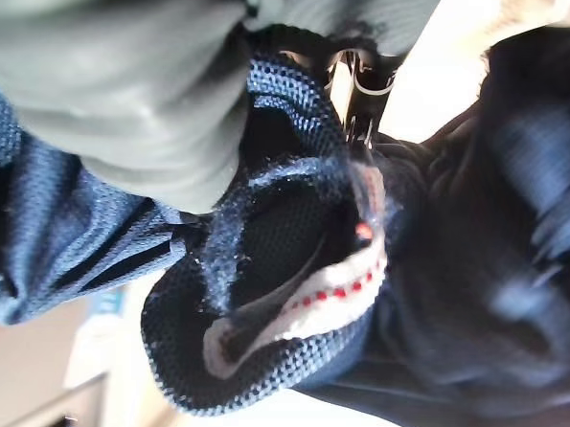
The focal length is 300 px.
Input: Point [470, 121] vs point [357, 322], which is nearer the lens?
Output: point [357, 322]
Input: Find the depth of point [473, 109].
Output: around 100 millimeters
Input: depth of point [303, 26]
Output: around 78 millimeters
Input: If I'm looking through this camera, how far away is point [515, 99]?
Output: around 92 millimeters
